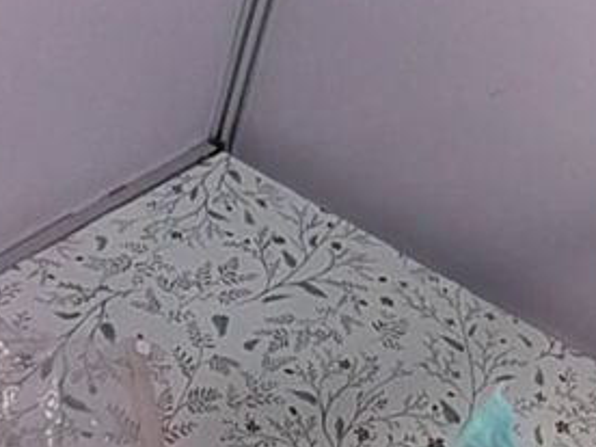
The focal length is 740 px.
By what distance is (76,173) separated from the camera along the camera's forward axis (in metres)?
0.824

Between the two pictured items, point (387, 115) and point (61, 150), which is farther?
point (387, 115)

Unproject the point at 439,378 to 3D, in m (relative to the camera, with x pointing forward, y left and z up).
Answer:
(0.772, -0.149, -0.168)

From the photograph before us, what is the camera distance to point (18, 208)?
75.6 cm

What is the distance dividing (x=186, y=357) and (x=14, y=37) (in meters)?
0.339

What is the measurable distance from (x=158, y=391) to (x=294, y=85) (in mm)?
499

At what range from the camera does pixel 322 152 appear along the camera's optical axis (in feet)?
3.344

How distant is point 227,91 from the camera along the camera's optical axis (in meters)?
1.037

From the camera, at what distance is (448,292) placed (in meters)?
0.902

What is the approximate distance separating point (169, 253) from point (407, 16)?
406 mm

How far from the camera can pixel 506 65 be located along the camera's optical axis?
0.840 meters

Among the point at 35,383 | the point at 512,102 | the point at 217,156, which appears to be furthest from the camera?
the point at 217,156

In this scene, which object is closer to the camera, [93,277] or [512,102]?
[93,277]

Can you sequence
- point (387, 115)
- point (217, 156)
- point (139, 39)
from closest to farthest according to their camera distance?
point (139, 39) → point (387, 115) → point (217, 156)

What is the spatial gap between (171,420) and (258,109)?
534 mm

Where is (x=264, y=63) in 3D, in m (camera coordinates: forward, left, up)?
(1.015, 0.049, 0.222)

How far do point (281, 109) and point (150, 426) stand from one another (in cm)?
53.5

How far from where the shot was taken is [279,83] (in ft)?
3.331

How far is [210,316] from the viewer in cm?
76.2

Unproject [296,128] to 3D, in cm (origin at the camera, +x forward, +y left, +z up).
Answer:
(102.7, 0.2, 13.3)

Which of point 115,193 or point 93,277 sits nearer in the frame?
point 93,277

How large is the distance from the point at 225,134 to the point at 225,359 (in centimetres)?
44.2

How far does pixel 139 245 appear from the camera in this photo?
0.818m
